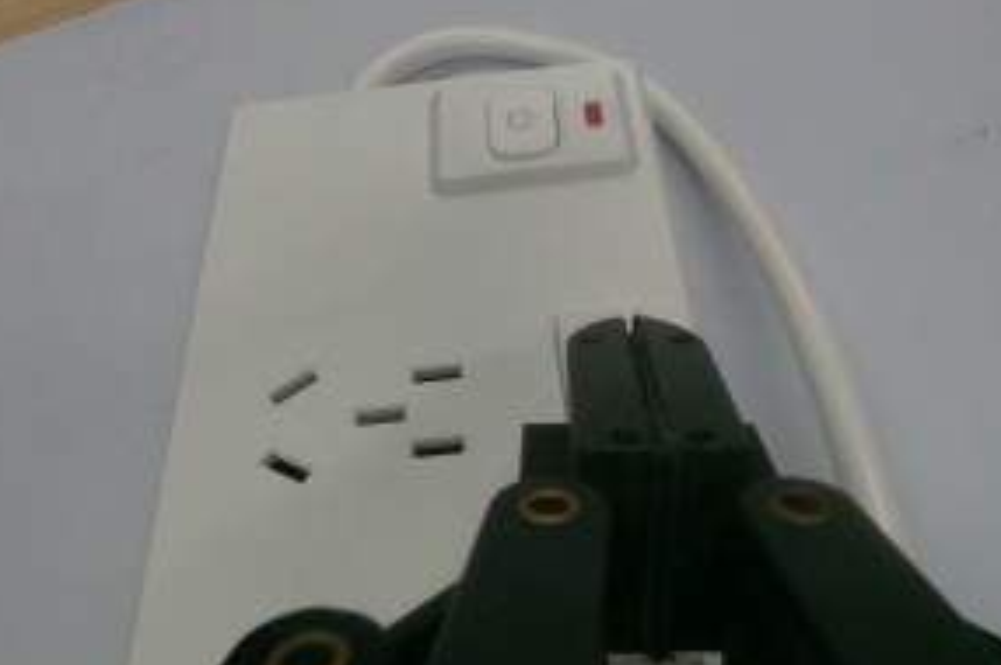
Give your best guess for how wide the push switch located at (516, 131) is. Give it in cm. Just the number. 1.3
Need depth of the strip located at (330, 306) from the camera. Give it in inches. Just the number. 5.1
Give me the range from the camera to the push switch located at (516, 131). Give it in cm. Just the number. 14.4
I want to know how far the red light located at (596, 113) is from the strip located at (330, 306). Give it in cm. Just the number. 6.2
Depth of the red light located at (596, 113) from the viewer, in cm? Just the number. 14.6
